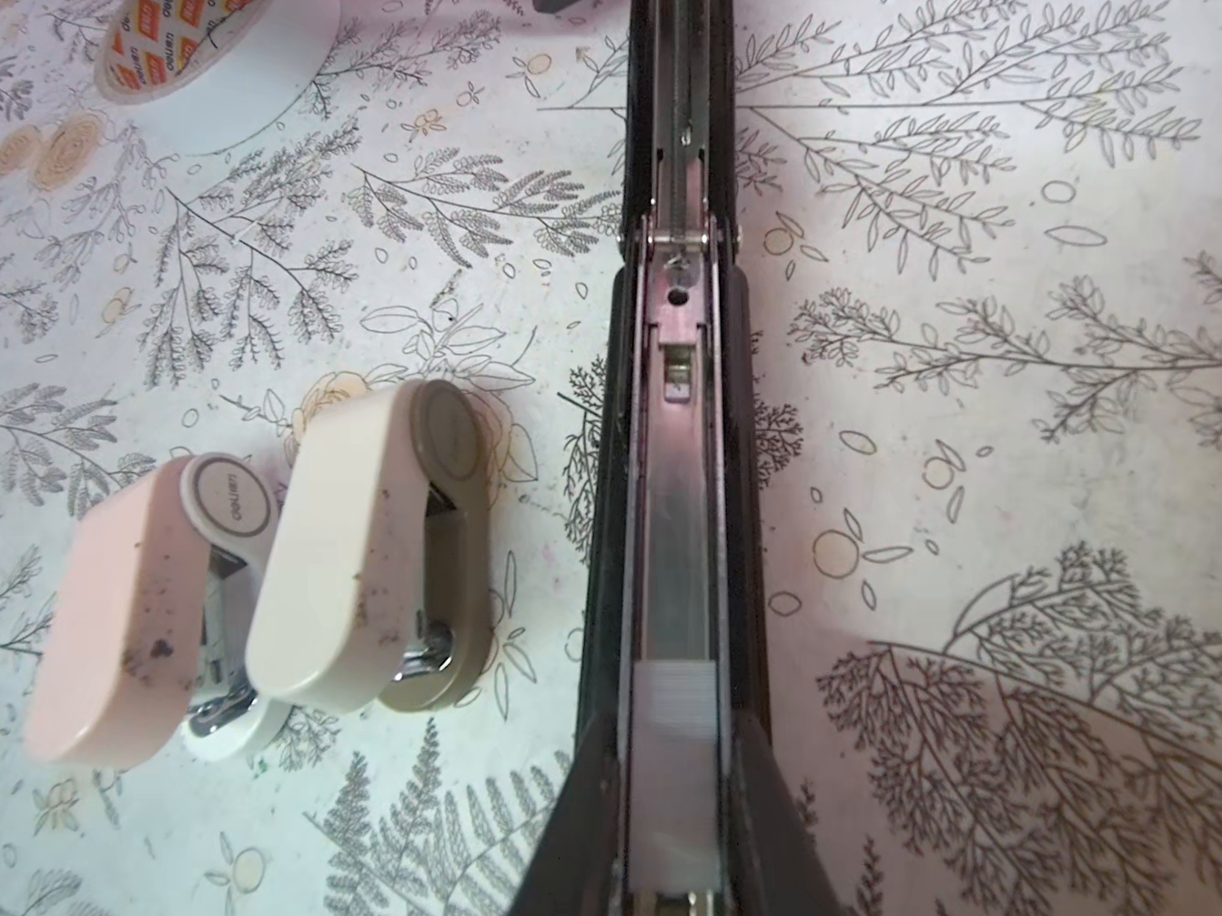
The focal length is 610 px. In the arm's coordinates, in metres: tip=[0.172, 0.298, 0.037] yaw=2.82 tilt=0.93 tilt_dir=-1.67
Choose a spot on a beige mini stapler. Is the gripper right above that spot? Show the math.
Beige mini stapler: pixel (323, 551)
Spot straight below the gripper: (668, 750)
Gap right in the picture ≈ -0.063 m
Gap up in the picture ≈ 0.031 m
Picture right, in the arm's axes = (cos(yaw), sin(yaw)) = (cos(2.82), sin(2.82)) = (-0.949, 0.316)
Picture up, in the arm's axes = (-sin(yaw), cos(yaw)) = (-0.316, -0.949)
Move = gap right × picture right + gap up × picture up = -0.063 × (-0.949, 0.316) + 0.031 × (-0.316, -0.949) = (0.050, -0.049) m
Goal = tip + move = (0.172, 0.298) + (0.050, -0.049) = (0.222, 0.249) m
Distance to move = √(0.050² + (-0.049)²) = 0.070 m
Lined up (within 0.02 m)? 0.070 ≥ 0.02, so no
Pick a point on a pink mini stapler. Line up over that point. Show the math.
Pink mini stapler: pixel (106, 627)
Spot straight below the gripper: (668, 750)
Gap right in the picture ≈ -0.113 m
Gap up in the picture ≈ 0.019 m
Picture right, in the arm's axes = (cos(yaw), sin(yaw)) = (cos(2.82), sin(2.82)) = (-0.949, 0.316)
Picture up, in the arm's axes = (-sin(yaw), cos(yaw)) = (-0.316, -0.949)
Move = gap right × picture right + gap up × picture up = -0.113 × (-0.949, 0.316) + 0.019 × (-0.316, -0.949) = (0.101, -0.054) m
Goal = tip + move = (0.172, 0.298) + (0.101, -0.054) = (0.273, 0.244) m
Distance to move = √(0.101² + (-0.054)²) = 0.115 m
Lined up already (within 0.02 m)? 0.115 ≥ 0.02, so no
